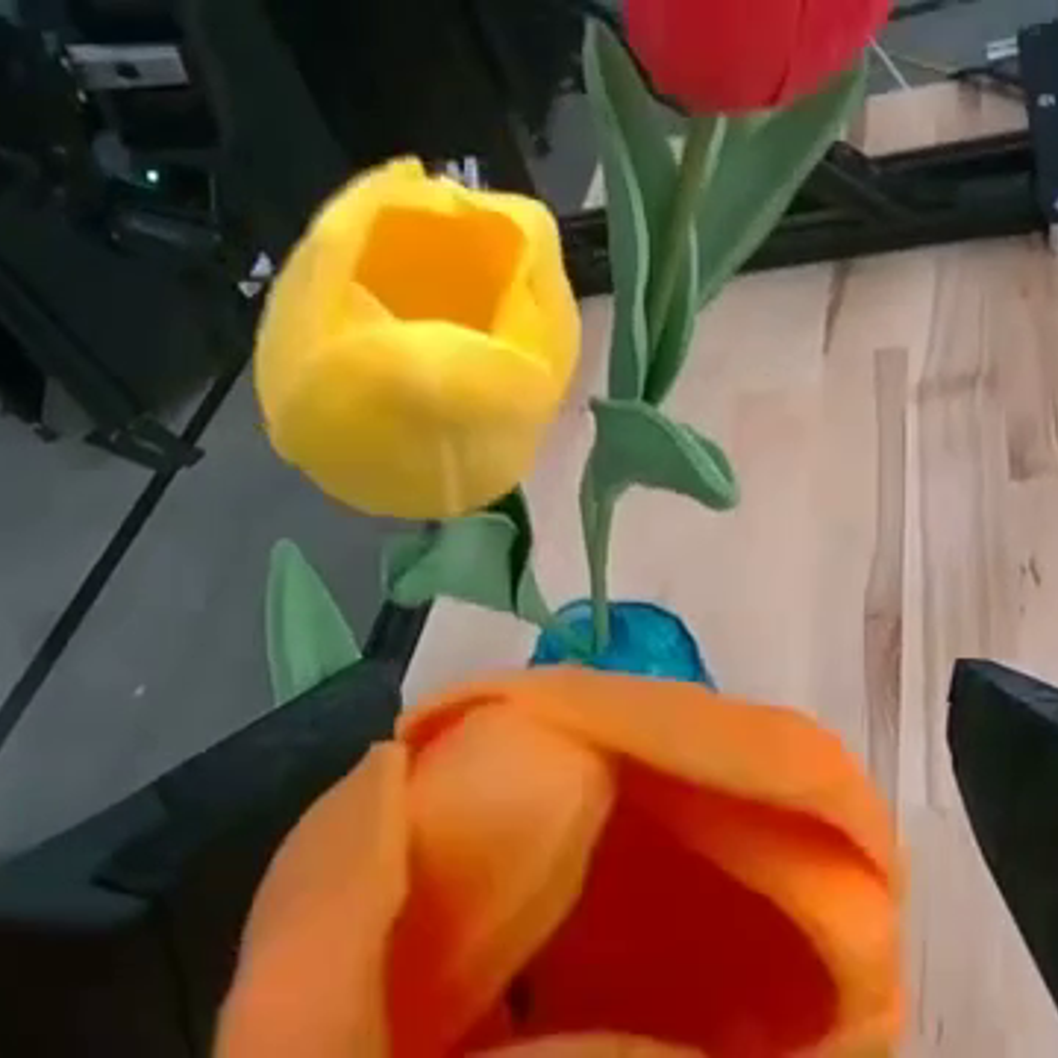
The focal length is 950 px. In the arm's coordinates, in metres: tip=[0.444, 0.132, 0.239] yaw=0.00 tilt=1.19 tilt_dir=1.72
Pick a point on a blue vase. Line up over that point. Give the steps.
Blue vase: at (650, 636)
Where the gripper would land: below the image
Offset right in the image ~ -0.048 m
Offset up in the image ~ 0.136 m
Image right, in the arm's axes = (cos(yaw), sin(yaw)) = (cos(0.00), sin(0.00)) = (1.000, 0.000)
Image up, in the arm's axes = (-sin(yaw), cos(yaw)) = (0.000, 1.000)
Move = offset right * image right + offset up * image up = -0.048 * (1.000, 0.000) + 0.136 * (0.000, 1.000) = (-0.048, 0.136) m
New position = tip + move = (0.444, 0.132) + (-0.048, 0.136) = (0.396, 0.268) m
Distance to move = sqrt((-0.048)**2 + 0.136**2) = 0.144 m
Lined up to begin with (within 0.02 m)? 0.144 >= 0.02, so no
